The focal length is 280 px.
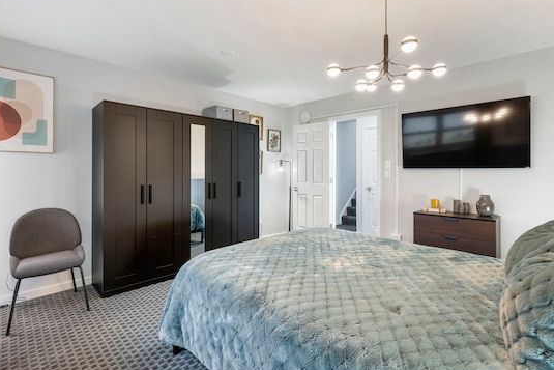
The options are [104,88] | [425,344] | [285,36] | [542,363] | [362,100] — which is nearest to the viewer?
[542,363]

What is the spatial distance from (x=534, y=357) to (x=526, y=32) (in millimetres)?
3030

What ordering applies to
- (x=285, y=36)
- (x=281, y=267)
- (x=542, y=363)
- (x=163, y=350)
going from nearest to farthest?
(x=542, y=363) < (x=281, y=267) < (x=163, y=350) < (x=285, y=36)

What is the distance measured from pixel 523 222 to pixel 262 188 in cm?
375

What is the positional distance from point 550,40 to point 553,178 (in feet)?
4.61

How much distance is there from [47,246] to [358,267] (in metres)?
3.01

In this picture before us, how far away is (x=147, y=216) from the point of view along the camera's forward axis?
3.25 meters

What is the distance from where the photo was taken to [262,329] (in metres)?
1.27

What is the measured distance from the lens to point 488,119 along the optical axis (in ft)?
10.1

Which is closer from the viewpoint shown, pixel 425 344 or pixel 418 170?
pixel 425 344

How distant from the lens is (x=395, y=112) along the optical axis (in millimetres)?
3958

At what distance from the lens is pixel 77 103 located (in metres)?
3.17

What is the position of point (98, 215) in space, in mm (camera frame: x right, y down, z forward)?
(-1898, 312, 3059)

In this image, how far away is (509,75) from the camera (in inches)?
117

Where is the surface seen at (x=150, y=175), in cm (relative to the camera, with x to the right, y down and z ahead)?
(-145, -12, 326)

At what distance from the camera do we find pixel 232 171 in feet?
13.3

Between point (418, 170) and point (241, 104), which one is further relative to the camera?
point (241, 104)

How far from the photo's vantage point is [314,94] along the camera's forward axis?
464 centimetres

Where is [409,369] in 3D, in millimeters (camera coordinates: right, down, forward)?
(421, 581, 883)

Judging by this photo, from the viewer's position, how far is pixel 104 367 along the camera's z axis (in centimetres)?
194

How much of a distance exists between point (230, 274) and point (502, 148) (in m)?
3.27

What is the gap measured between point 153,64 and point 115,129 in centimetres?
99
